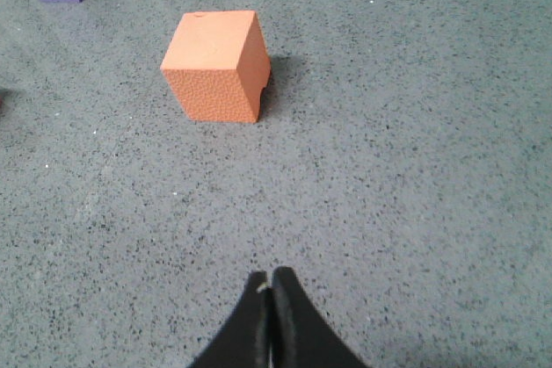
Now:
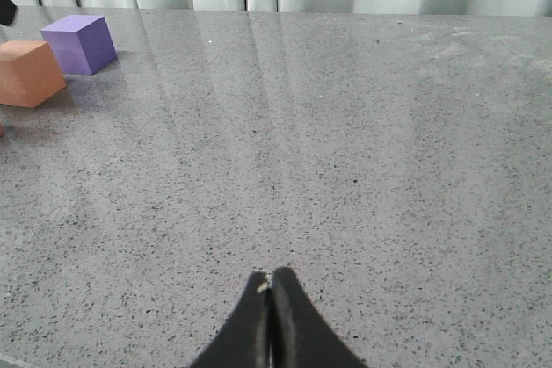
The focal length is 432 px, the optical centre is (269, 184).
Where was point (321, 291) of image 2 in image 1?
[385, 309]
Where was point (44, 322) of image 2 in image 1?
[97, 356]
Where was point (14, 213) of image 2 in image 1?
[37, 215]
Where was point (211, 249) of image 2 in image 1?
[255, 256]
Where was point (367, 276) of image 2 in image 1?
[437, 287]
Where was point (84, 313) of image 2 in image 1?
[135, 343]
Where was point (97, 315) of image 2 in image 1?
[148, 346]
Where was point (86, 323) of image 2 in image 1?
[139, 356]
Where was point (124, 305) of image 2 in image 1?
[174, 332]
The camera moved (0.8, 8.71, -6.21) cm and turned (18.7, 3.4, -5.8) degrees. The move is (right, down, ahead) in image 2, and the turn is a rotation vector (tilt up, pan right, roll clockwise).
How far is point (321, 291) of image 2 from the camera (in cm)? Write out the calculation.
Same point in image 1: (385, 309)
Lens distortion: small
Without the rotation = (385, 309) rotated by (-18.7, -3.4, 5.8) degrees = (352, 494)
Parallax in y = 494 − 291 = 203 px
Pixels from centre = 494 − 184 = 310 px
Depth = (focal length × move down − pixels from centre × move ahead) ÷ parallax = (432 × 8.71 − 310 × (-6.21)) ÷ 203 = (3762.72 − (-1925.1)) ÷ 203 = 5687.82 ÷ 203 = 28.0 cm
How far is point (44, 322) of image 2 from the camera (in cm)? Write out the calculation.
Same point in image 1: (97, 356)
Lens distortion: small
Without the rotation = (97, 356) rotated by (-18.7, -3.4, 5.8) degrees = (-4, 534)
Parallax in y = 534 − 322 = 212 px
Pixels from centre = 534 − 184 = 350 px
Depth = (focal length × move down − pixels from centre × move ahead) ÷ parallax = (432 × 8.71 − 350 × (-6.21)) ÷ 212 = (3762.72 − (-2173.5)) ÷ 212 = 5936.22 ÷ 212 = 28.0 cm
